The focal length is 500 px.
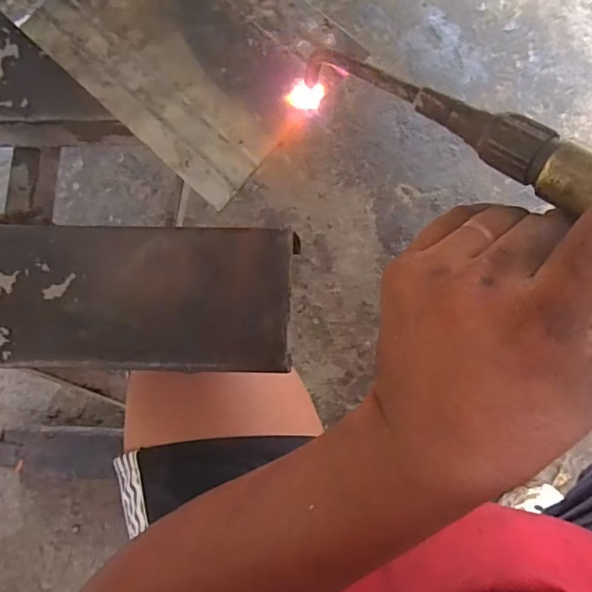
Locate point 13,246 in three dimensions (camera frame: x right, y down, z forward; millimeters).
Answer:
(-196, -36, 361)

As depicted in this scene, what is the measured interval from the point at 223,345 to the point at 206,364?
0.055 feet

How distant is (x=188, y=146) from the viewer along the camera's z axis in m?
0.35

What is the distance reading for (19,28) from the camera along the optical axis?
37.8 centimetres

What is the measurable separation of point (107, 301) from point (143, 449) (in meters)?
0.15

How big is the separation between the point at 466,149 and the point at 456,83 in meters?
0.12

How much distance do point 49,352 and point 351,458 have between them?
229mm

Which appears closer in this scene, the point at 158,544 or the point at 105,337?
the point at 158,544

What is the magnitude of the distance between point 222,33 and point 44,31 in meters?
0.14

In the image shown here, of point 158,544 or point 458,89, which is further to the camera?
point 458,89

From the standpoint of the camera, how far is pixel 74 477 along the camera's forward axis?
2.718 feet

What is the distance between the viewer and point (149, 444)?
0.44m

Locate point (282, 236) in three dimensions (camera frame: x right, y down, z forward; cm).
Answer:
(-0.9, -4.2, 34.4)

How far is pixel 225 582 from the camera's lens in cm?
24.2

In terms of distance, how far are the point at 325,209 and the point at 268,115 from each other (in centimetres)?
50.7

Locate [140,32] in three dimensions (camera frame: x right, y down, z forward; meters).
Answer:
(-0.115, -0.198, 0.367)

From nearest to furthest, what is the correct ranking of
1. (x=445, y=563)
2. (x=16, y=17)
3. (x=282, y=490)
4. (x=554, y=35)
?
(x=282, y=490), (x=445, y=563), (x=16, y=17), (x=554, y=35)

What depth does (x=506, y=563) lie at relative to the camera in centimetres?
32.3

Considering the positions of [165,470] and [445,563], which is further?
[165,470]

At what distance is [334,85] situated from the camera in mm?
859

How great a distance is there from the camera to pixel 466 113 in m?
0.22

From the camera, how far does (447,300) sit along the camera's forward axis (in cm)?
17.2

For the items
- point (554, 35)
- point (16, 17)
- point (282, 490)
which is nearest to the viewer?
point (282, 490)
